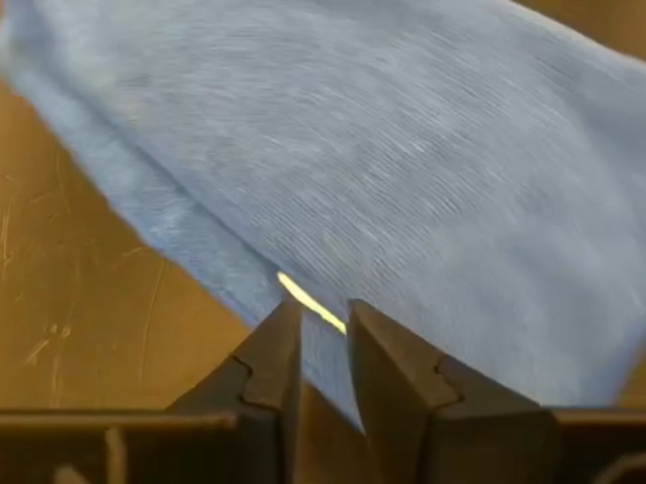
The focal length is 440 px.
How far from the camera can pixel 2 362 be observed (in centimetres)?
14.9

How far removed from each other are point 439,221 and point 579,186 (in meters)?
0.05

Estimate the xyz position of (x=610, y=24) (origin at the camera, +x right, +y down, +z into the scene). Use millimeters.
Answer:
(108, -82, 174)

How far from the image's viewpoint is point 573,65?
0.536 ft

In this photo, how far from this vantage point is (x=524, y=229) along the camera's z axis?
0.15 metres

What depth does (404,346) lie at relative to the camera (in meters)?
0.08

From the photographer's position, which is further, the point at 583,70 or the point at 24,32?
the point at 24,32

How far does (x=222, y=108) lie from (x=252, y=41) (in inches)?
1.34

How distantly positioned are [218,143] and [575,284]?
0.13 meters

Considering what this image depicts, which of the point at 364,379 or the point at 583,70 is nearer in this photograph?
the point at 364,379

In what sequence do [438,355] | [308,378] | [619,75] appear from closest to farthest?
[438,355] < [308,378] < [619,75]

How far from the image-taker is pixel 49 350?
0.491 feet

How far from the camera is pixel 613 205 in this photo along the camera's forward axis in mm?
147

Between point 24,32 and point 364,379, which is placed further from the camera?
point 24,32

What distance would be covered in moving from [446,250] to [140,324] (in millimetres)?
109

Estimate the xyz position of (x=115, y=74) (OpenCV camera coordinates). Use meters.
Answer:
(-0.088, -0.071, 0.177)

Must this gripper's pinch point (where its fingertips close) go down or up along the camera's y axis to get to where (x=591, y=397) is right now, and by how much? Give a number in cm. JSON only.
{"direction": "down", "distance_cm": 2.5}

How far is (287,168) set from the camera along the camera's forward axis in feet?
0.53

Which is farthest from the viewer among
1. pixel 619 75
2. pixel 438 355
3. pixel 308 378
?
pixel 619 75

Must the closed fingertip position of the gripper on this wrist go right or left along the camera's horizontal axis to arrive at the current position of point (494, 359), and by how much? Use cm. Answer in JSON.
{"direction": "right", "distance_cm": 5.1}

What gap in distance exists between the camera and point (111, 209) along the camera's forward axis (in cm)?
16.5

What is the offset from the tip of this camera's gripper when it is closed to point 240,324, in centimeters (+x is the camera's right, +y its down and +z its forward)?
(-2.9, 0.8, 3.9)

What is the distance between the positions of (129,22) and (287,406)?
189 millimetres

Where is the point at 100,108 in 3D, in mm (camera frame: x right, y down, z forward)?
(-93, -56, 174)

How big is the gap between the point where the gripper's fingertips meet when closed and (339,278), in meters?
0.04

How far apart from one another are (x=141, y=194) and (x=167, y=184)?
0.037 feet

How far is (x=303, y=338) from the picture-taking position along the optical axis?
5.51 inches
